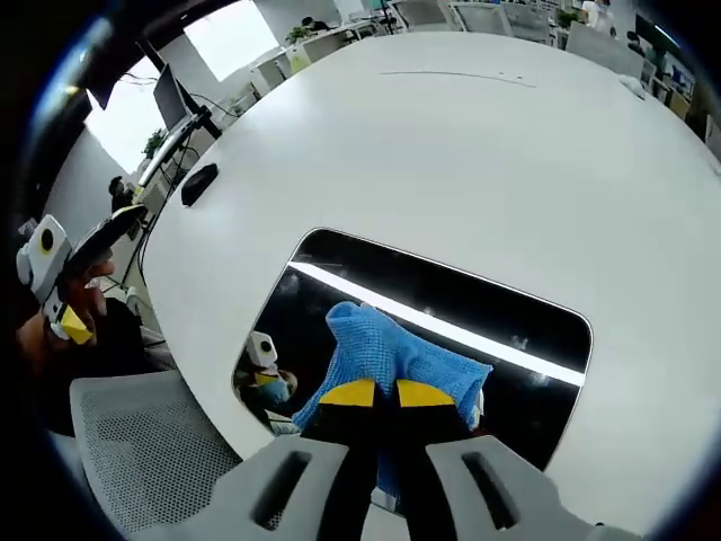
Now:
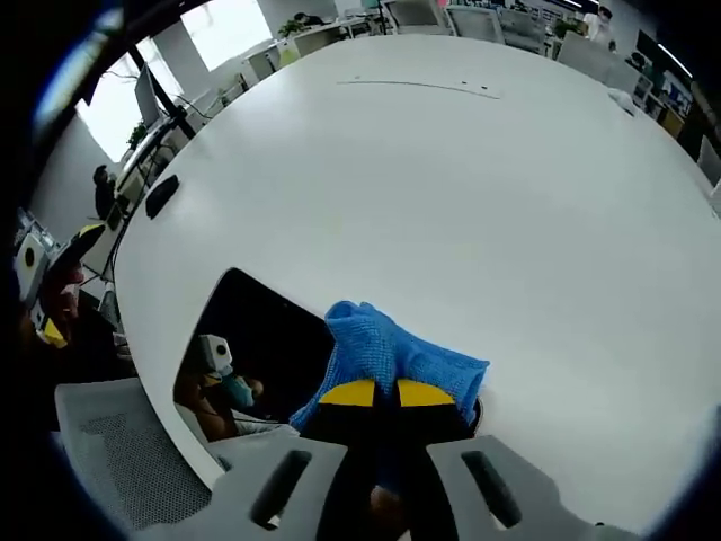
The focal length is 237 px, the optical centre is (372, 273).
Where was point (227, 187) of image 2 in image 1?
[286, 163]
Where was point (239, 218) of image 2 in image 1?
[312, 186]
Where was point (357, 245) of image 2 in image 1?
[456, 200]
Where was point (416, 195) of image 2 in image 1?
[494, 162]
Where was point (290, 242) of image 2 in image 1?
[383, 201]
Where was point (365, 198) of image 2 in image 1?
[450, 164]
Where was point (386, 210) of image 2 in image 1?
[473, 172]
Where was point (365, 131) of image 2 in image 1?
[428, 111]
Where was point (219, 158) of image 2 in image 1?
[266, 142]
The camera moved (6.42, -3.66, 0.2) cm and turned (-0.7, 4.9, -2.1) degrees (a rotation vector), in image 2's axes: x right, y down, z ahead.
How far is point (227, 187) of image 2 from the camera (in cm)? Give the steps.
Same point in image 1: (286, 163)
Lens distortion: too large to triangulate
Estimated depth ≈ 25.7 cm
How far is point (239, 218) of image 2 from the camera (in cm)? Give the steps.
Same point in image 1: (312, 186)
Lens distortion: too large to triangulate
Estimated depth ≈ 22.1 cm
